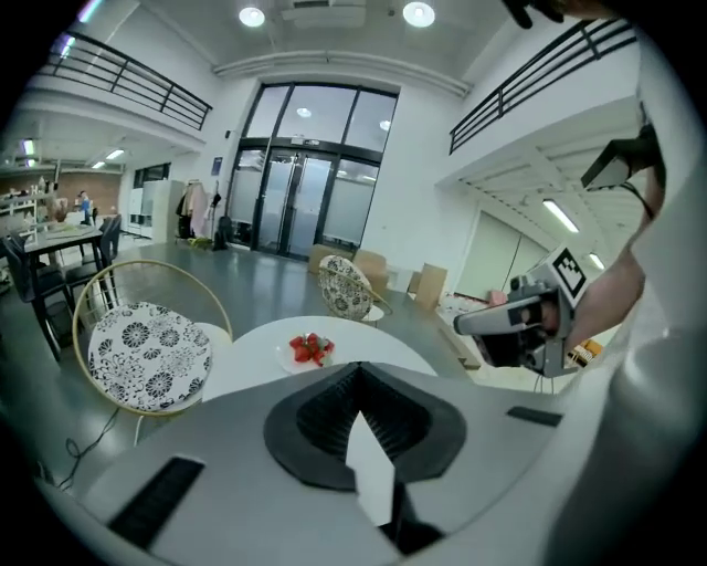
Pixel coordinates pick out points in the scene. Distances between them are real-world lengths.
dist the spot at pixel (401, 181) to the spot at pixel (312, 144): 217.7 centimeters
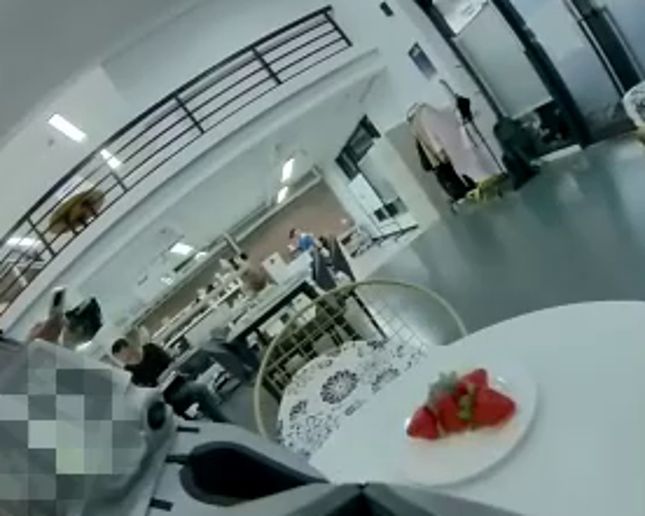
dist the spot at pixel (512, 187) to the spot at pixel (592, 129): 110.3 centimeters
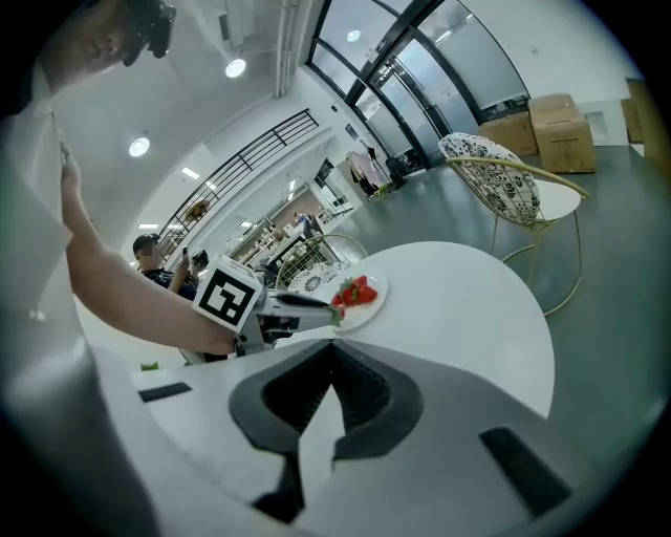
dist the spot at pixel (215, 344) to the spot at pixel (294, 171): 542.0 centimeters
